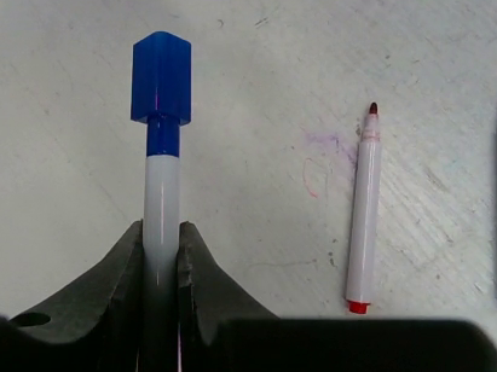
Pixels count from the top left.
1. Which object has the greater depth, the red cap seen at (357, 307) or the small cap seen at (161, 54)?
The red cap
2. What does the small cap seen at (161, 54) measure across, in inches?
Around 0.6 inches
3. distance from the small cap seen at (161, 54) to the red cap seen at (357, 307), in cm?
Around 13.7 centimeters
